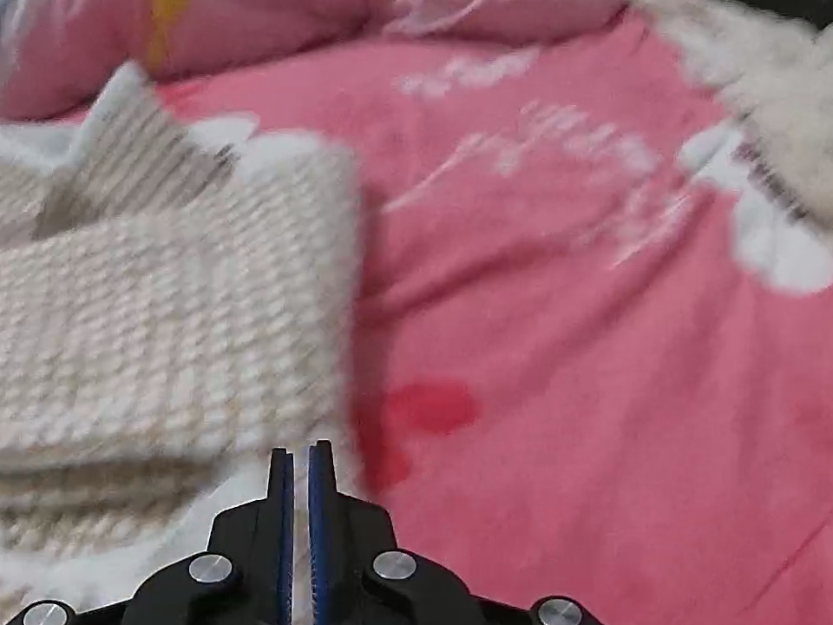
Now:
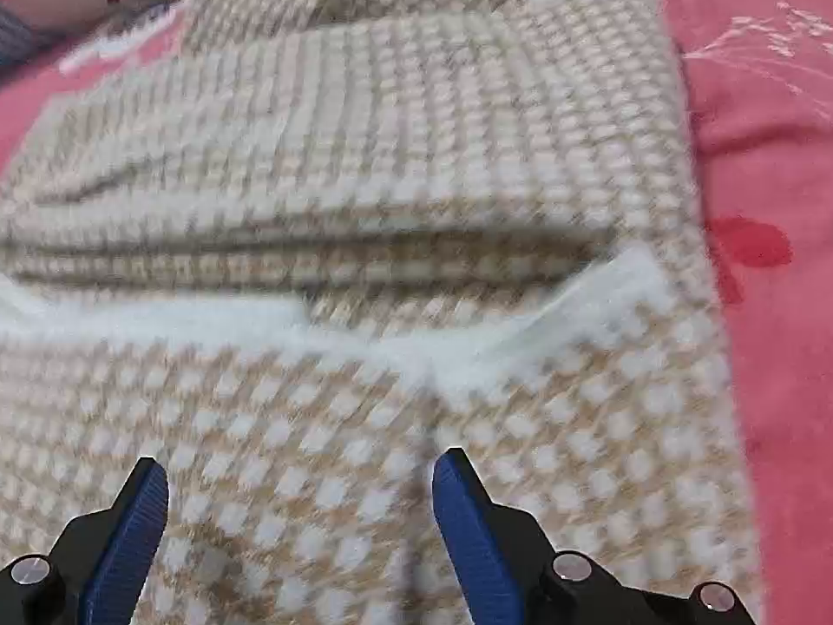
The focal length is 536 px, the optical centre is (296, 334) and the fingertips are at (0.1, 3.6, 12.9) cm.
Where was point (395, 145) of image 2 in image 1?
[71, 371]
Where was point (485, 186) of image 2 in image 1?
[120, 419]
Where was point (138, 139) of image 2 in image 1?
out of view
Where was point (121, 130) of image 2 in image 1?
out of view
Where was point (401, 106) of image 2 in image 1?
[86, 325]
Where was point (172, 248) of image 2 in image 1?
out of view
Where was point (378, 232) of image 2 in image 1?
[38, 467]
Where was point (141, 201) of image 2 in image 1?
out of view
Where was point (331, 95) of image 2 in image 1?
[31, 318]
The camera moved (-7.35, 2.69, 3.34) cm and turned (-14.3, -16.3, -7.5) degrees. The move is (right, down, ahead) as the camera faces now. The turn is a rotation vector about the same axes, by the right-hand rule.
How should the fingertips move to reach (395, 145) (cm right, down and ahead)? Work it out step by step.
In image 1: (71, 371)
Lens distortion: too large to triangulate
Depth ≈ 20.9 cm
Right of the camera ≈ 4.1 cm
Down from the camera ≈ -7.8 cm
Offset = (right, down, depth) - fingertips = (4.1, -7.8, 20.9) - (0.1, 3.6, 12.9) = (4.0, -11.4, 8.0) cm
Is that point where the fingertips would close? no
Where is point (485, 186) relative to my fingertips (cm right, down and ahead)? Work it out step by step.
In image 1: (120, 419)
Lens distortion: too large to triangulate
Depth ≈ 16.7 cm
Right of the camera ≈ 6.3 cm
Down from the camera ≈ -5.0 cm
Offset = (right, down, depth) - fingertips = (6.3, -5.0, 16.7) - (0.1, 3.6, 12.9) = (6.2, -8.6, 3.8) cm
Is that point where the fingertips would close? no
